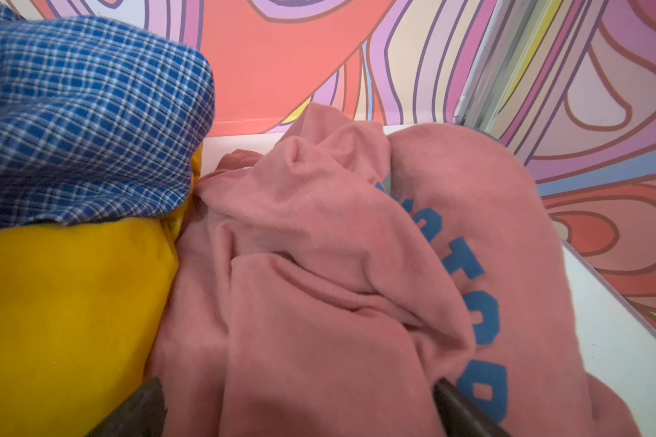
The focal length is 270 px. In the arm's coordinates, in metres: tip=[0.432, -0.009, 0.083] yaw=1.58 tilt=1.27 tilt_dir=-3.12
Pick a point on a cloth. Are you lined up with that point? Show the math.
Cloth: at (372, 274)
Spot straight below the gripper: (288, 393)
Gap right in the picture ≈ 0.035 m
Gap up in the picture ≈ 0.038 m
Picture right, in the arm's axes = (cos(yaw), sin(yaw)) = (cos(1.58), sin(1.58)) = (-0.009, 1.000)
Picture up, in the arm's axes = (-sin(yaw), cos(yaw)) = (-1.000, -0.009)
Move = gap right · picture right + gap up · picture up = 0.035 · (-0.009, 1.000) + 0.038 · (-1.000, -0.009) = (-0.038, 0.035) m
Goal = tip + move = (0.432, -0.009) + (-0.038, 0.035) = (0.394, 0.026) m
Length of the move = √((-0.038)² + 0.035²) = 0.052 m
Lined up (within 0.02 m)? 0.052 ≥ 0.02, so no
